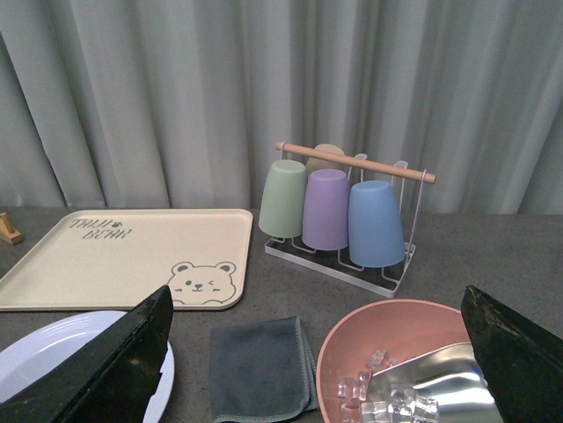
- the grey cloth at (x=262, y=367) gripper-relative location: left by 0.031 m; down by 0.287 m; forward by 0.188 m
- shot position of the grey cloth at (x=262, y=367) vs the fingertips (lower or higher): lower
